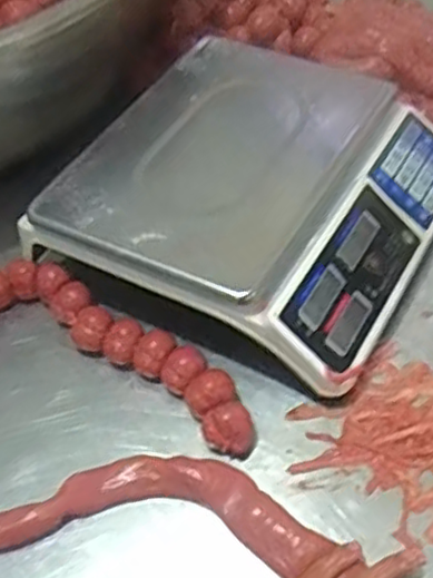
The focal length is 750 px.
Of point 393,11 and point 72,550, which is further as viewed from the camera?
point 393,11

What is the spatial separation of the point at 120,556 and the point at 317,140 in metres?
0.403

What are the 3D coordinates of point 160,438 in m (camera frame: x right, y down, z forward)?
(-0.046, 0.124, 0.615)

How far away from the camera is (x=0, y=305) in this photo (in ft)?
2.306

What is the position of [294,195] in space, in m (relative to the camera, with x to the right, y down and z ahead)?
(0.067, -0.080, 0.646)

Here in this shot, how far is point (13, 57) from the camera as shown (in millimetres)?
708

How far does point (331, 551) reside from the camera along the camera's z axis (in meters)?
0.528

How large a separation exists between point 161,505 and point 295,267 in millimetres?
217

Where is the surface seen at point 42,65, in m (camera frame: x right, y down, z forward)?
(-0.169, -0.218, 0.747)

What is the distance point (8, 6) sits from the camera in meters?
0.670

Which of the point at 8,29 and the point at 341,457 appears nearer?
the point at 341,457

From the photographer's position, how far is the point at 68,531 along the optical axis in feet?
1.845

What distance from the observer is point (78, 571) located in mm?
546

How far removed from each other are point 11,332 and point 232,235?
0.228 m

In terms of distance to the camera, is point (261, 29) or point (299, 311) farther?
point (261, 29)

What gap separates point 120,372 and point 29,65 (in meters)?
0.313

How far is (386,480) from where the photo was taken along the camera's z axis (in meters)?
0.576

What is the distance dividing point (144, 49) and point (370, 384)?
0.475 m

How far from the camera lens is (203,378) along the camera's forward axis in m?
0.615

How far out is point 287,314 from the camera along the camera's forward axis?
0.595 meters

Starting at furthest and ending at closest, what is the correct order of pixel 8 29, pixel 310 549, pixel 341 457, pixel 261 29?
pixel 261 29 → pixel 8 29 → pixel 341 457 → pixel 310 549

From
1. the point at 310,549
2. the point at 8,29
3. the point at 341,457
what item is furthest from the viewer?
the point at 8,29

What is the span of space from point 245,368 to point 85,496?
17.4cm
